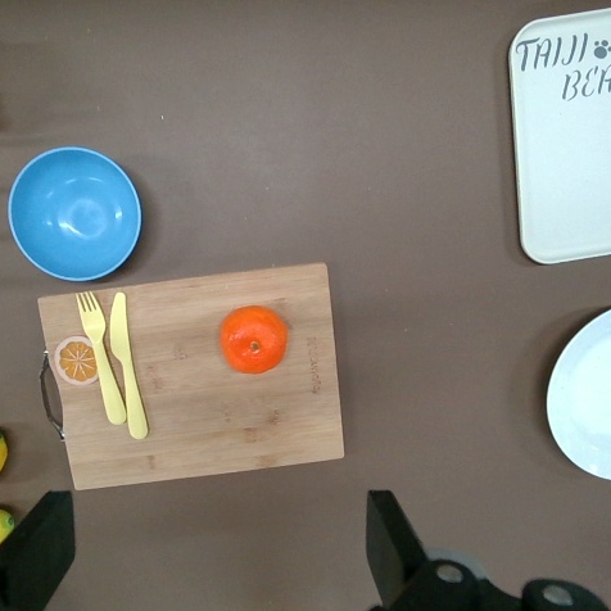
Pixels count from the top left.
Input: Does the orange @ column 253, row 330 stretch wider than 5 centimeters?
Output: Yes
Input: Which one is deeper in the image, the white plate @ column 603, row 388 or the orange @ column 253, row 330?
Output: The white plate
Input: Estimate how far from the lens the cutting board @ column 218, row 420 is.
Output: 58.7 centimeters
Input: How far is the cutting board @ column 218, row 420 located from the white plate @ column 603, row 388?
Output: 47.2 centimeters
